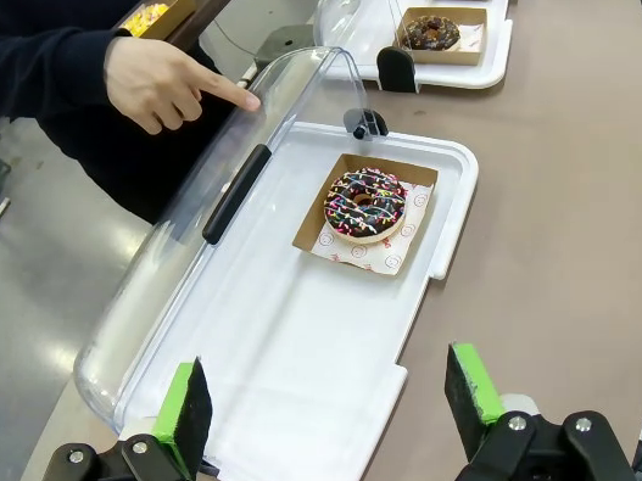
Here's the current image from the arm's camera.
### What's the depth to the spot at pixel (x=492, y=415)?
(A) 16 centimetres (B) 27 centimetres (C) 10 centimetres (D) 44 centimetres
C

### Along the viewing direction, how far away is the spot at pixel (x=444, y=135)?
(A) 56 centimetres (B) 92 centimetres
A

### Which of the spot at pixel (x=33, y=466) and the spot at pixel (x=68, y=324) is the camera farther from?
(A) the spot at pixel (x=68, y=324) (B) the spot at pixel (x=33, y=466)
A

